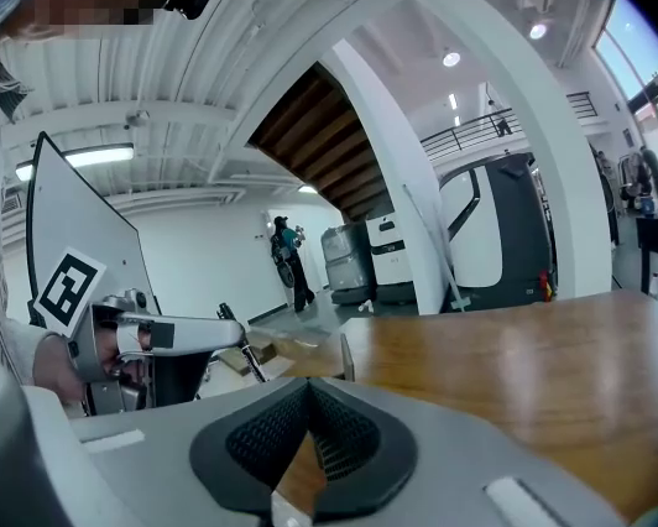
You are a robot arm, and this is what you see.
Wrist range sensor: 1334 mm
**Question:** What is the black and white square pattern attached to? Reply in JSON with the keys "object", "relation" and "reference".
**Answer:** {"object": "black and white square pattern", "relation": "on", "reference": "hand-held device at the left"}

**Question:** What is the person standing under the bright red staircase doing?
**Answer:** The staircase isn't bright red; its underside is brown, and the person standing near it seems to be holding something in front of them.

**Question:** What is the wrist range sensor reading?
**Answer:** 1334 mm

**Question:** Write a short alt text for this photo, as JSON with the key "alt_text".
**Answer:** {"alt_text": "Wide-angle view from a gripper over a shiny wooden surface, with a hand holding another device at the left and a person standing in a white room behind."}

**Question:** How far is the surface at (x=152, y=154) from me, looking through this camera?
**Answer:** 154.1 cm or so.

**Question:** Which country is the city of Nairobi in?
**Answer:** Nairobi is in Kenya.

**Question:** what is distance of the point @ (x=250, y=359) to the camera
**Answer:** It's about 15.7 cm away.

